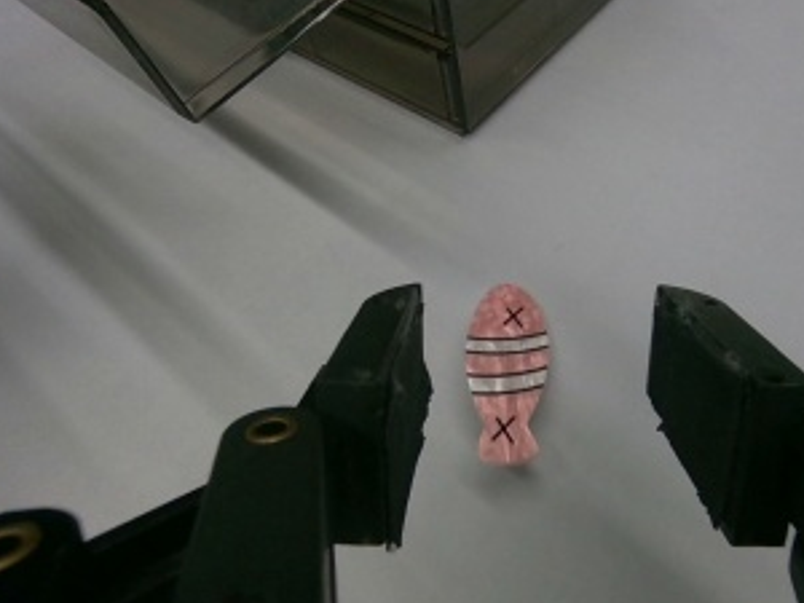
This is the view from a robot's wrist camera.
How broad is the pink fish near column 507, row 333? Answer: Roughly 21 millimetres
